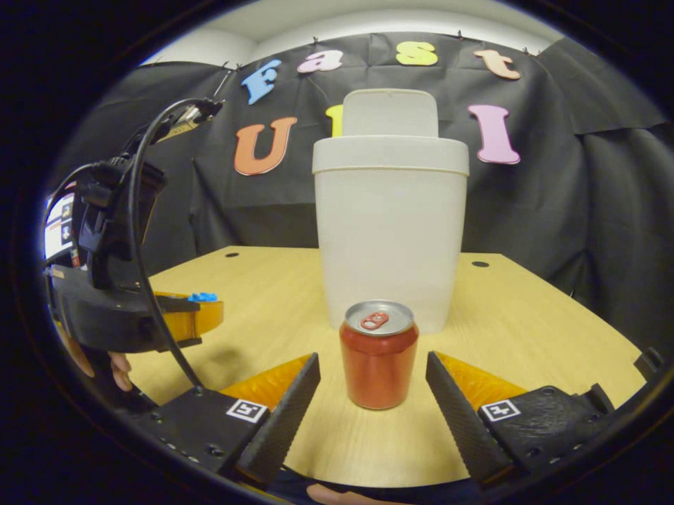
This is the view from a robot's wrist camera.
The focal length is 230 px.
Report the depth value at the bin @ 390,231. 0.259 metres
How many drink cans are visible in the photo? One can.
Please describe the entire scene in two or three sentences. A red can with a silver top stands on a light wooden table, directly in front of a white plastic container. The dark jaws of a gripper are visible in the foreground, and another dark device with a cable is on the left. Colourful letters are attached to black fabric hanging in the background.
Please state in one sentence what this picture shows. The picture shows a wide-angle view of a gripper positioned before a red can and a white plastic container on a light wooden table.
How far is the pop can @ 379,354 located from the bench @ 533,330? 0.289 metres
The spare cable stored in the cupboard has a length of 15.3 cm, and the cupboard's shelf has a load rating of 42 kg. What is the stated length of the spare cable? 15.3 cm.
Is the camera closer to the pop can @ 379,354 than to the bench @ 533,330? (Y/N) Y
